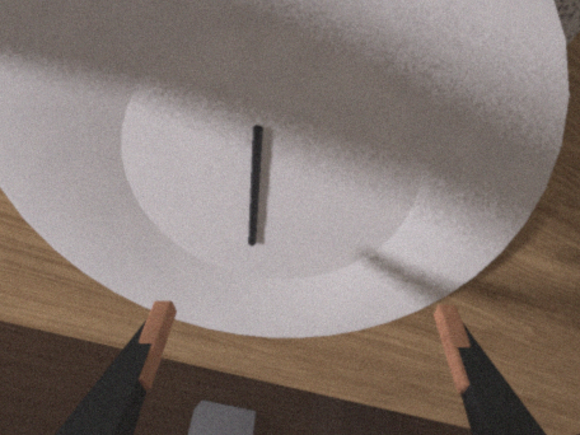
depth at the plate seen at [291, 42] - 14 centimeters
viewer distance to pixel [225, 3] - 13 centimeters
distance between pixel [225, 3] and pixel [18, 221] - 19 centimeters
